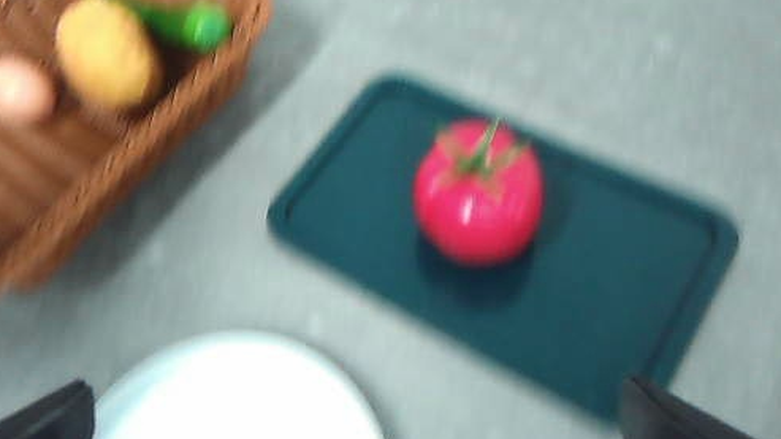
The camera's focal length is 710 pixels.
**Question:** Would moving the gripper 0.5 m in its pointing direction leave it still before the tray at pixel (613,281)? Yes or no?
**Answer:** no

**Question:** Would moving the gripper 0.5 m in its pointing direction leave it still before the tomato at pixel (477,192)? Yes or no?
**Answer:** no

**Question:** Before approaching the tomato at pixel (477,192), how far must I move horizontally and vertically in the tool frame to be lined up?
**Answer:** right: 68 mm; down: 53 mm

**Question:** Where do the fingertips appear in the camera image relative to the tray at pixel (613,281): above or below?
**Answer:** below

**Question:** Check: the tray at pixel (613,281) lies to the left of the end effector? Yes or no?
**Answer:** no

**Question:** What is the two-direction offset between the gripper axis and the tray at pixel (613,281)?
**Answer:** right: 156 mm; down: 115 mm

